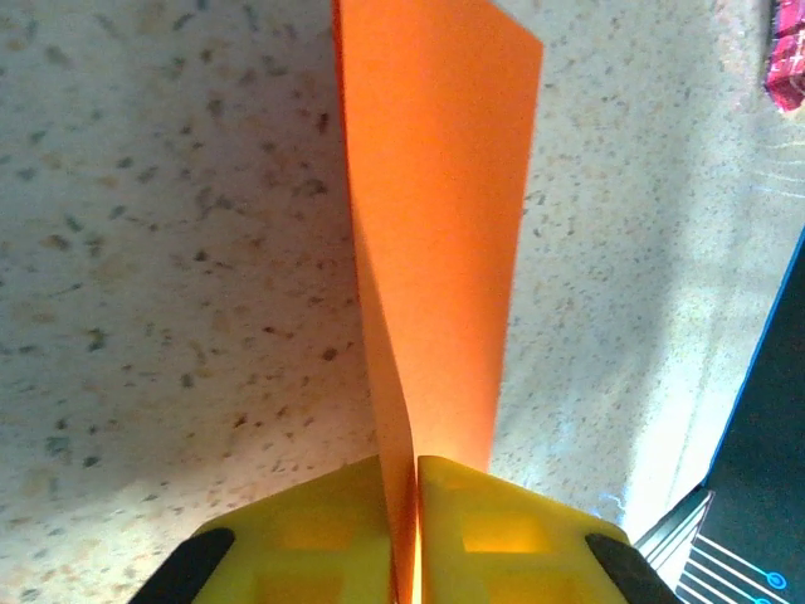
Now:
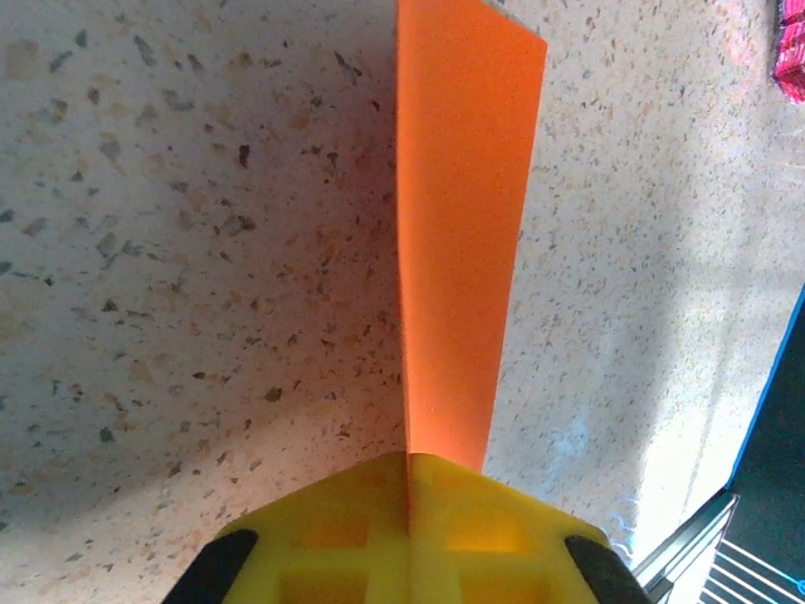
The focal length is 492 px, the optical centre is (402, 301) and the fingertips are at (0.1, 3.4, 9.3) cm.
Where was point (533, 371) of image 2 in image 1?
[546, 353]
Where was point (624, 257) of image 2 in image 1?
[629, 248]
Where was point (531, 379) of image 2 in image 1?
[545, 359]
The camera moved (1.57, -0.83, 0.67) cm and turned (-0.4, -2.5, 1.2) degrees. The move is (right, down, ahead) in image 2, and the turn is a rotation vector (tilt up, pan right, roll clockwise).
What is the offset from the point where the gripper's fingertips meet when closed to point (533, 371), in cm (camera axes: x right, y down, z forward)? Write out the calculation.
Same point in image 1: (546, 353)
Lens distortion: small
Corrected for the turn = (546, 353) rotated by (0.4, 2.5, -1.2) degrees = (571, 347)
Shift in x = 571 - 533 = 38 px
Pixels from centre = 571 - 402 = 169 px
Depth = (focal length * move right - pixels from centre * move ahead) / shift = (492 * 1.57 - 169 * 0.67) / 38 = (772.44 - 113.23) / 38 = 659.21 / 38 = 17.3 cm
Right of the camera = (x - centre x) * depth / focal length = (533 - 402) * 17.3 / 492 = 4.6 cm
Down from the camera = (y - centre y) * depth / focal length = (371 - 301) * 17.3 / 492 = 2.5 cm
From the fingertips = (right, down, depth) - fingertips = (4.6, 2.5, 17.3) - (0.1, 3.4, 9.3) = (4.5, -0.9, 8.0) cm
If I closed now, would that point be between the fingertips? no
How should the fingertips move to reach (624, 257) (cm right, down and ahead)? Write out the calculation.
Same point in image 1: (629, 248)
Lens distortion: small
Corrected for the turn = (629, 248) rotated by (0.4, 2.5, -1.2) degrees = (655, 238)
Shift in x = 655 - 624 = 31 px
Pixels from centre = 655 - 402 = 253 px
Depth = (focal length * move right - pixels from centre * move ahead) / shift = (492 * 1.57 - 253 * 0.67) / 31 = (772.44 - 169.51) / 31 = 602.93 / 31 = 19.4 cm
Right of the camera = (x - centre x) * depth / focal length = (624 - 402) * 19.4 / 492 = 8.8 cm
Down from the camera = (y - centre y) * depth / focal length = (257 - 301) * 19.4 / 492 = -1.7 cm
From the fingertips = (right, down, depth) - fingertips = (8.8, -1.7, 19.4) - (0.1, 3.4, 9.3) = (8.7, -5.1, 10.1) cm
If I closed now, would that point be between the fingertips? no
